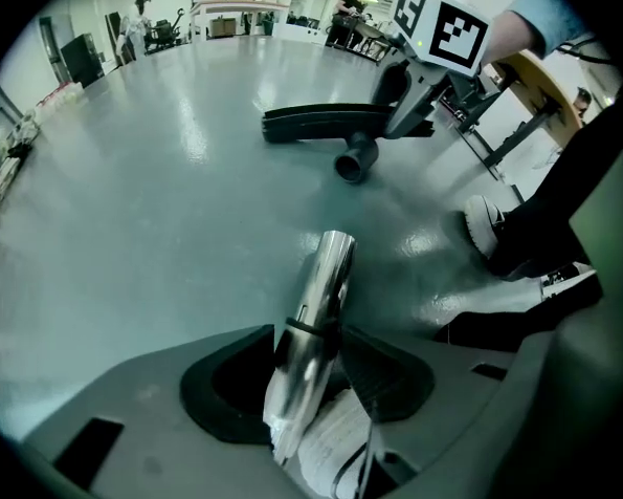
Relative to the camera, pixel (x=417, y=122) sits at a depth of 0.15m.
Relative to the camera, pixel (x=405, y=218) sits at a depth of 0.20m.
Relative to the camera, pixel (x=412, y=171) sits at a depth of 0.23m.
